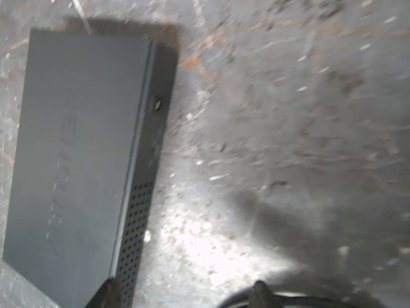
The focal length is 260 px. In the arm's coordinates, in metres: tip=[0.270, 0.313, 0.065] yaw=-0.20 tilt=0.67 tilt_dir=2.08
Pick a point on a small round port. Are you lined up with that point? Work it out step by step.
Small round port: at (156, 103)
Going straight down, the gripper lands at: (226, 244)
Offset right in the picture ≈ -0.036 m
Offset up in the picture ≈ 0.072 m
Picture right, in the arm's axes = (cos(yaw), sin(yaw)) = (cos(-0.20), sin(-0.20)) = (0.980, -0.199)
Picture up, in the arm's axes = (-sin(yaw), cos(yaw)) = (0.199, 0.980)
Move = offset right · picture right + offset up · picture up = -0.036 · (0.980, -0.199) + 0.072 · (0.199, 0.980) = (-0.021, 0.078) m
Goal = tip + move = (0.270, 0.313) + (-0.021, 0.078) = (0.249, 0.391) m
Distance to move = √((-0.021)² + 0.078²) = 0.081 m
Lined up (within 0.02 m)? 0.081 ≥ 0.02, so no
